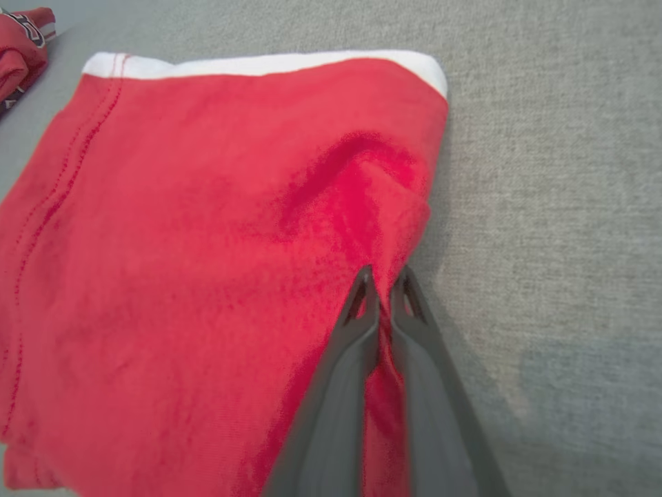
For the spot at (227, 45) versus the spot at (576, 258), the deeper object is the spot at (227, 45).
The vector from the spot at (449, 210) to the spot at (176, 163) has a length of 0.13 metres.
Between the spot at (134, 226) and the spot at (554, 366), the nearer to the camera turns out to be the spot at (554, 366).
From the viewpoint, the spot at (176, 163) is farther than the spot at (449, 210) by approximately 0.06 metres.
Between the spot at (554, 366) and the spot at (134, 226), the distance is 0.18 metres.
